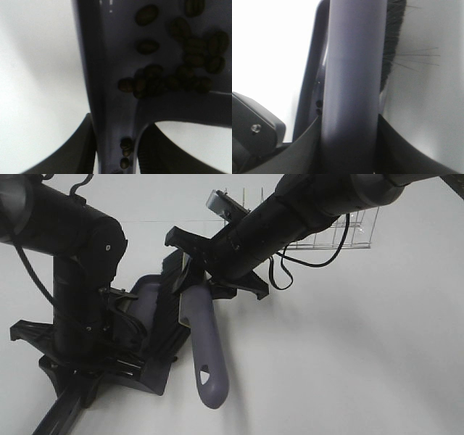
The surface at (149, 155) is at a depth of 8.2 cm.
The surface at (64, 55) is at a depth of 13.4 cm.
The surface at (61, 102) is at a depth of 16.5 cm.
